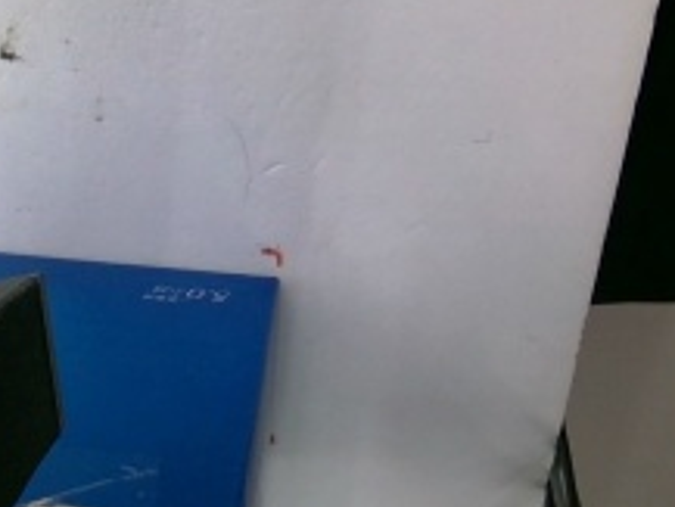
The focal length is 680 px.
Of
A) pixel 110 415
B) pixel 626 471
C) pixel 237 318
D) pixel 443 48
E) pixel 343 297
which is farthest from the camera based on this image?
pixel 626 471

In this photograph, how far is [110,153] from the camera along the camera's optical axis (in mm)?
278

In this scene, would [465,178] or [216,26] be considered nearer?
[216,26]

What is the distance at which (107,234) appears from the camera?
0.29 meters

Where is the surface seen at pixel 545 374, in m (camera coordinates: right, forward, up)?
(0.097, 0.315, -0.057)

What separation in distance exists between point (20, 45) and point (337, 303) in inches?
6.59

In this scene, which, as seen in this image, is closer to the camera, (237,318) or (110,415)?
(110,415)

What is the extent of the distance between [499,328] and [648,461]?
855mm

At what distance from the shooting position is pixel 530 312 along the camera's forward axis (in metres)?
0.31

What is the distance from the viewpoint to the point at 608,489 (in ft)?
3.36

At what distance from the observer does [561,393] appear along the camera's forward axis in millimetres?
318

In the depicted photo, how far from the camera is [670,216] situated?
36.7 cm

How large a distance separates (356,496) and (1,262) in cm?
19.8

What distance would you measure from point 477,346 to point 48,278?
189 millimetres

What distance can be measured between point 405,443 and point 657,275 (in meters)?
0.18

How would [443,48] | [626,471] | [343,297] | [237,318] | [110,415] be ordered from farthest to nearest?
[626,471]
[343,297]
[443,48]
[237,318]
[110,415]

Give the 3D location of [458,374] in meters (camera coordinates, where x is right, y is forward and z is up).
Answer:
(0.056, 0.313, -0.057)

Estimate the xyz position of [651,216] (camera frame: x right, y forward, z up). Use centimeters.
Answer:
(16.8, 36.8, 2.0)

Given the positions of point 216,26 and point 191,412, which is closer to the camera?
point 191,412

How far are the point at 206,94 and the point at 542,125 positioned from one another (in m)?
0.14

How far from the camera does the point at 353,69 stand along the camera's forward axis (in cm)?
27.3

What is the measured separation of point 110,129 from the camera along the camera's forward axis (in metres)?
0.28

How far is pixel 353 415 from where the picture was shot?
12.48 inches
